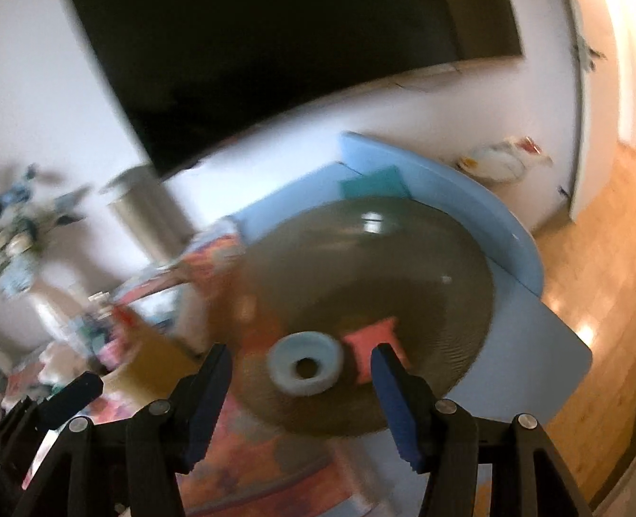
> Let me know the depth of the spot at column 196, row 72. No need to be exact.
345 mm
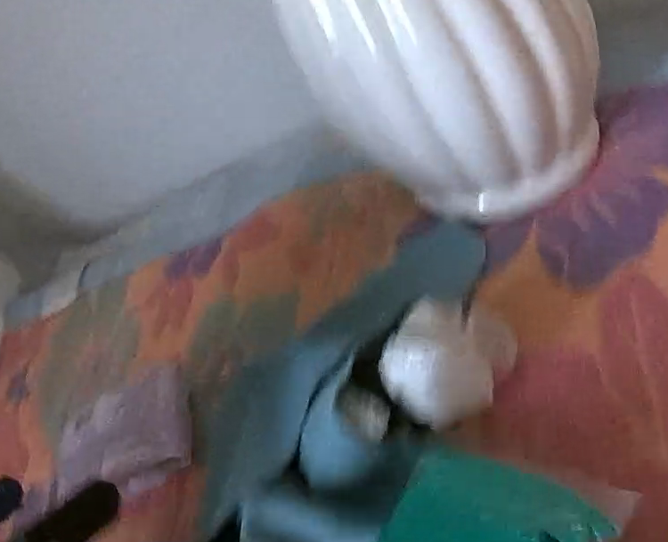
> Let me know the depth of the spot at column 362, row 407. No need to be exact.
130 mm
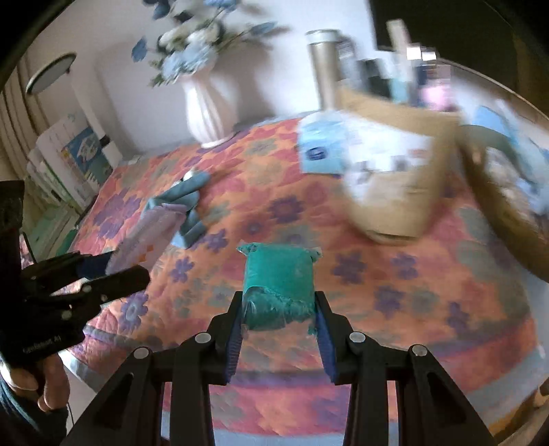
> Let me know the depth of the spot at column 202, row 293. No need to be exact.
183 mm
